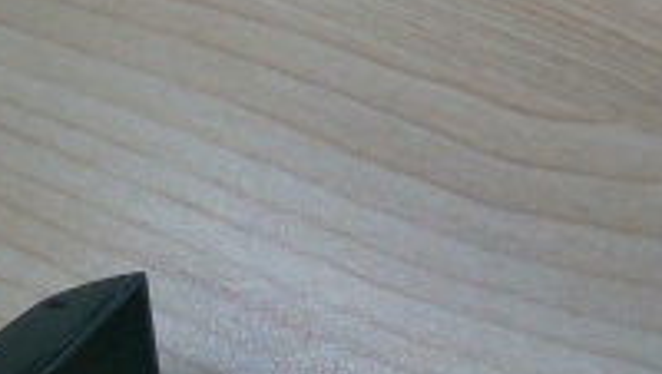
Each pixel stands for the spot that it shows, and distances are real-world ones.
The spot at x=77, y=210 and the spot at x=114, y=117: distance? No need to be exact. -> approximately 18 millimetres
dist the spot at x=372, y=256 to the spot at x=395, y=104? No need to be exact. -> approximately 29 millimetres
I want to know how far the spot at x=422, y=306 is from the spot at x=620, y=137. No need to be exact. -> approximately 44 millimetres
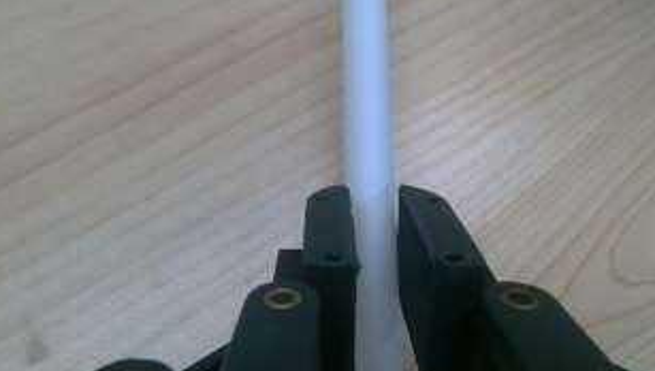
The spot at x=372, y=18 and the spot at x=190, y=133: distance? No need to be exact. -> approximately 68 millimetres
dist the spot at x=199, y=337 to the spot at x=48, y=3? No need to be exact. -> approximately 127 millimetres
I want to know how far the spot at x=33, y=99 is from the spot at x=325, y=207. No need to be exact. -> approximately 112 millimetres
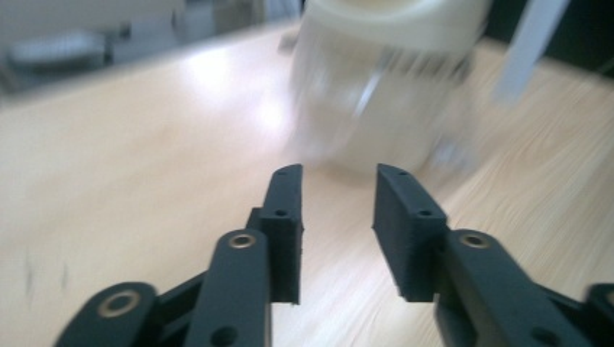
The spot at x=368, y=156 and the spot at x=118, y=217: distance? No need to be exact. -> approximately 218 millimetres
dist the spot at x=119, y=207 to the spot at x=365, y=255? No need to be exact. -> approximately 214 millimetres
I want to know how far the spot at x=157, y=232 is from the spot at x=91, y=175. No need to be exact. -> approximately 105 millimetres
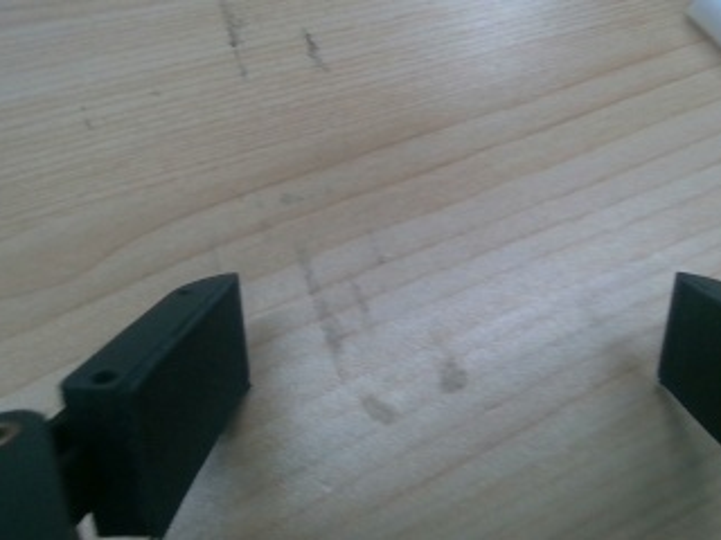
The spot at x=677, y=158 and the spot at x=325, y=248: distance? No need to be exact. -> approximately 95 millimetres
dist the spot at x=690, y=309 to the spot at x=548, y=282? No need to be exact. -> approximately 34 millimetres
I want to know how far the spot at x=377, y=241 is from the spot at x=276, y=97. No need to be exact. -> approximately 53 millimetres
